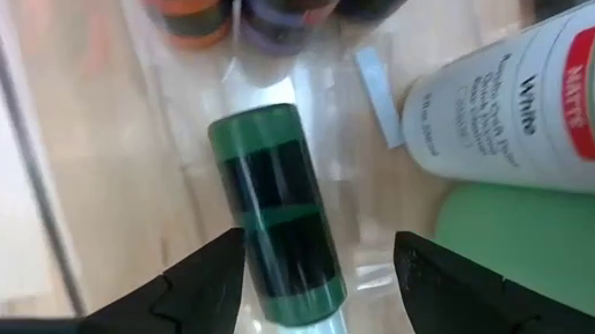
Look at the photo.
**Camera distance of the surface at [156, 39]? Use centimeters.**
14.0 centimeters

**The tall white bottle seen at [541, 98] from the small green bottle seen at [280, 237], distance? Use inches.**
3.0 inches

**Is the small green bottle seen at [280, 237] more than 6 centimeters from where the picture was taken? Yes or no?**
yes

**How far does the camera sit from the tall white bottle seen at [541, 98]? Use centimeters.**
9.0 centimeters

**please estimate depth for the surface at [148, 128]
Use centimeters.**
14.1 centimeters

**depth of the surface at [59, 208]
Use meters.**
0.138 meters

